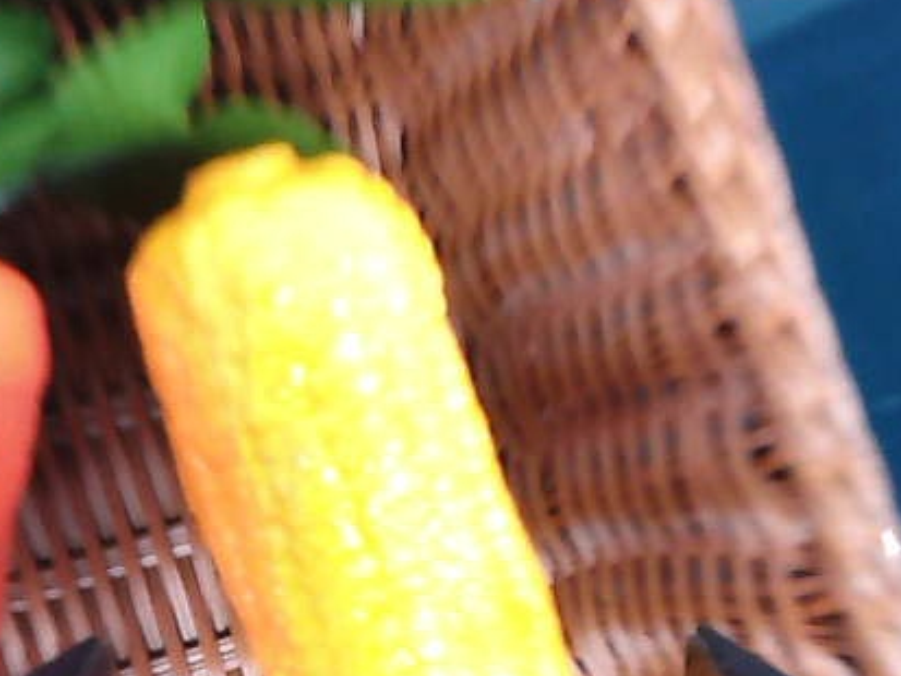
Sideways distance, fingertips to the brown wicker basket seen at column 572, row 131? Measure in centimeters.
2.6 cm right
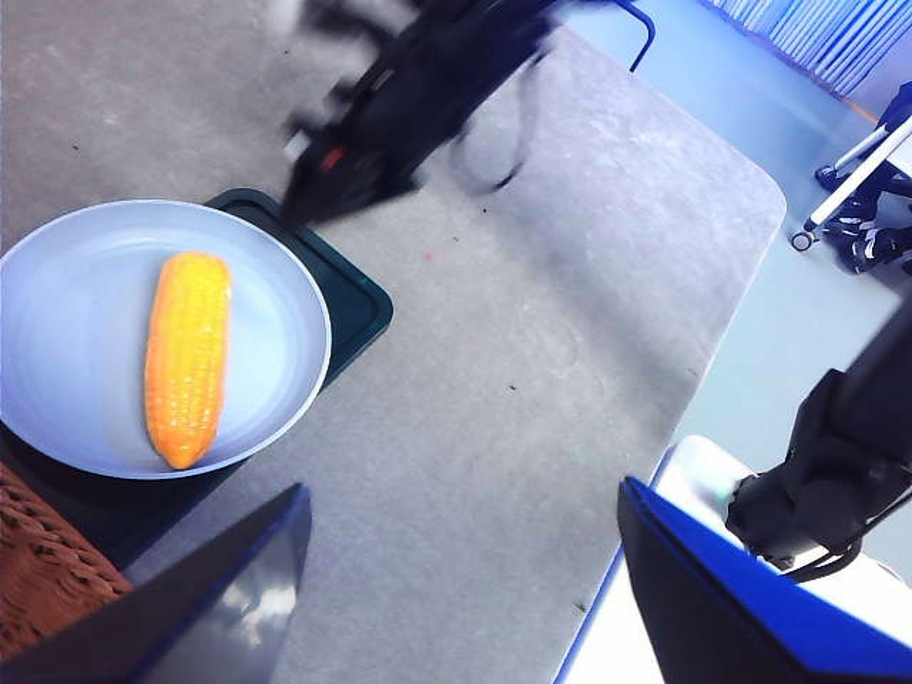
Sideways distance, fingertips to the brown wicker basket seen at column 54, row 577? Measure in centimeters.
18.8 cm left
